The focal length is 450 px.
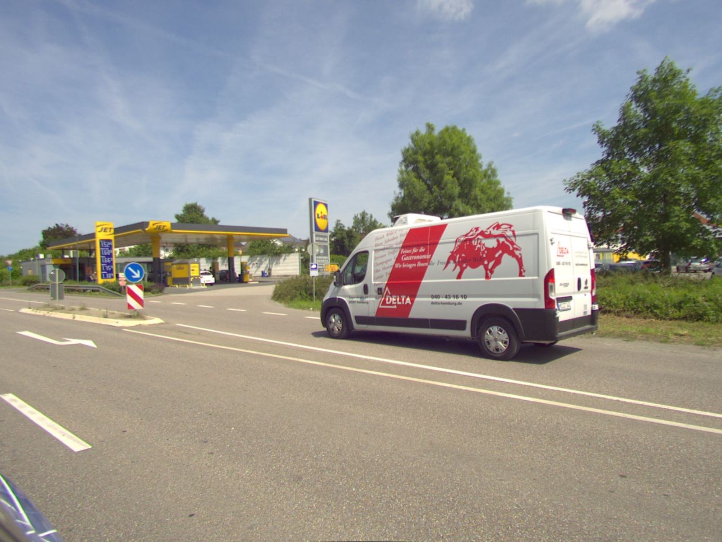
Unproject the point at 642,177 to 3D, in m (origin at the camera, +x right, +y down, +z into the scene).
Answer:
(12.66, -4.10, 20.06)

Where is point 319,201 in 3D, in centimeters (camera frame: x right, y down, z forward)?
(-267, -435, 2914)

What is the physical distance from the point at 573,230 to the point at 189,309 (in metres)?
18.8

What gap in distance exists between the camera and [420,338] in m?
10.2

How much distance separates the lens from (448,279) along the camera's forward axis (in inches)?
318

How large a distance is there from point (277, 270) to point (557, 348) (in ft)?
203

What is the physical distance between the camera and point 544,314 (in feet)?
22.3

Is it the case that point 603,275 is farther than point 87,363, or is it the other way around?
point 87,363

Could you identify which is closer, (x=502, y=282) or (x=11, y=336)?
(x=502, y=282)

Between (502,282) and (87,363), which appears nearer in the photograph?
(502,282)

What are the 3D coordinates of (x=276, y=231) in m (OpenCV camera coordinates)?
(-9.60, -4.40, 51.28)

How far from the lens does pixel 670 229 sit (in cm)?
1728

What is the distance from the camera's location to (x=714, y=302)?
12279 millimetres

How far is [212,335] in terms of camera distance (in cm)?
1144

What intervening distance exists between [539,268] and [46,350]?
9.75 meters

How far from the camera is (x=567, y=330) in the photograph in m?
6.64

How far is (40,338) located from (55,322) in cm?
468

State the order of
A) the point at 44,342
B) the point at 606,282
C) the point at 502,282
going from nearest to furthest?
the point at 606,282 → the point at 502,282 → the point at 44,342

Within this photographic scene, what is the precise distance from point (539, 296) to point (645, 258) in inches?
90.1

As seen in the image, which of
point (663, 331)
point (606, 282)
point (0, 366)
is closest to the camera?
point (606, 282)

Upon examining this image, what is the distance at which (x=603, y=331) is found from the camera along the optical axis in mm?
6265

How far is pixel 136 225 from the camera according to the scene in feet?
136

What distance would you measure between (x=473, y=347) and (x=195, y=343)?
6135 millimetres
